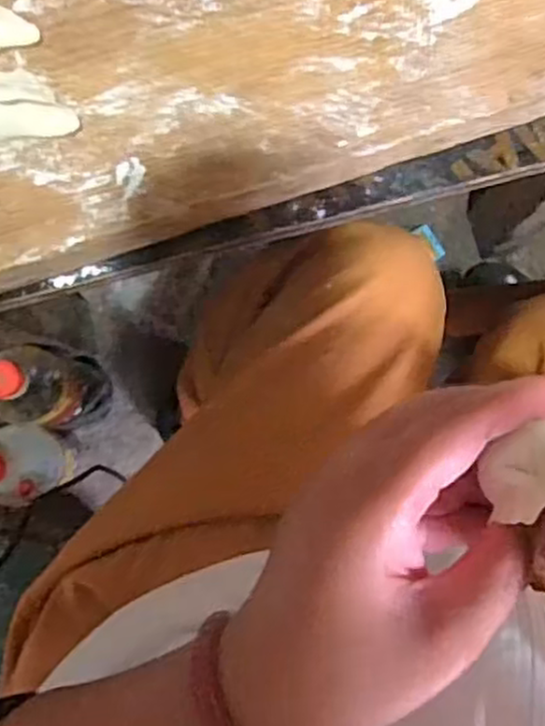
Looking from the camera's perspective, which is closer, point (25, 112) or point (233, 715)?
point (233, 715)

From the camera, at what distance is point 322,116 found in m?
0.383

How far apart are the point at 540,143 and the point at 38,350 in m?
0.517

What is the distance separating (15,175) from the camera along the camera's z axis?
0.382 meters

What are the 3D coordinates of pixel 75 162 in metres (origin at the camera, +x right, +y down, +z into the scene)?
(-0.096, -0.101, 0.384)

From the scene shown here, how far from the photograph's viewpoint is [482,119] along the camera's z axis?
0.384 m

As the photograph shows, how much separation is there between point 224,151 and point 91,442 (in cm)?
64.5

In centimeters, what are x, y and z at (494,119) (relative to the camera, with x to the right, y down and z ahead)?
(12.1, -13.3, 38.4)

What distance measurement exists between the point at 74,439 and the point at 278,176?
0.645 meters

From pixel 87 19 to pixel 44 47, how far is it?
1.02 inches

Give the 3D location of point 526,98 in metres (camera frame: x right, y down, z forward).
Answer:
(0.139, -0.145, 0.385)

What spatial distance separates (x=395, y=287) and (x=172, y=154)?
0.545ft

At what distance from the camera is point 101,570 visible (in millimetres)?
426

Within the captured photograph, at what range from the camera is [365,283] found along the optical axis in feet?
1.540

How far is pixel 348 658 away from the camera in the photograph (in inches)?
8.21

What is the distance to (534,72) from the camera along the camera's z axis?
380 millimetres

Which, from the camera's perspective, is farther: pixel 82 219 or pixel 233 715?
pixel 82 219

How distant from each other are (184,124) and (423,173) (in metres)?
0.134

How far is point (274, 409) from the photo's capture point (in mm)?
452

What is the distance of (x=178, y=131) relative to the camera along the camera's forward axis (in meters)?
0.380
